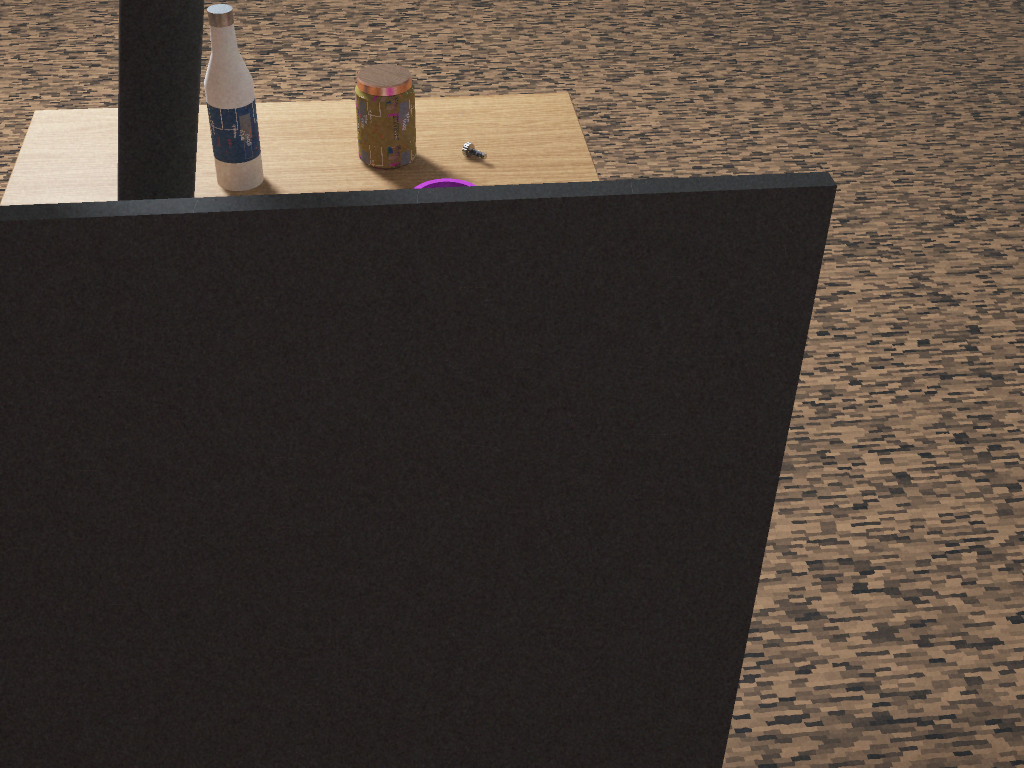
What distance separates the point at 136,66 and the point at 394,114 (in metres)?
0.615

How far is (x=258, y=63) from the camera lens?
4018 mm

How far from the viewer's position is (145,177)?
1.150 meters

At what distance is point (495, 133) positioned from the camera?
1815 millimetres

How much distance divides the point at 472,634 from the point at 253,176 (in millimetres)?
784

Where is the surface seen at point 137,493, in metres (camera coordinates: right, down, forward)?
(-0.285, 0.083, 0.987)

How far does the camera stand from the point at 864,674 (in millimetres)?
2166

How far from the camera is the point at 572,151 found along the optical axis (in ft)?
5.831

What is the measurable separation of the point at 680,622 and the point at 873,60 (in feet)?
11.081

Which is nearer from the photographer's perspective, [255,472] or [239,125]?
[255,472]

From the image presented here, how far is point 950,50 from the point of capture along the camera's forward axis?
4207 millimetres

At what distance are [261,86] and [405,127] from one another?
234.7 centimetres

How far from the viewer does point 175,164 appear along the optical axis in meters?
1.150

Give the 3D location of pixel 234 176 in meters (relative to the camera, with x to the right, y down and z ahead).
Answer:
(-0.355, -0.265, 1.660)

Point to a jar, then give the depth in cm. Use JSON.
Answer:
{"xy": [385, 116], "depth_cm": 167.2}

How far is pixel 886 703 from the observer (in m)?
2.119

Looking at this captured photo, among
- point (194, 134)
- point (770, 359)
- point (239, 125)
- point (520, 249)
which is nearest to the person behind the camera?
point (520, 249)

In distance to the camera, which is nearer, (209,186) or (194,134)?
(194,134)
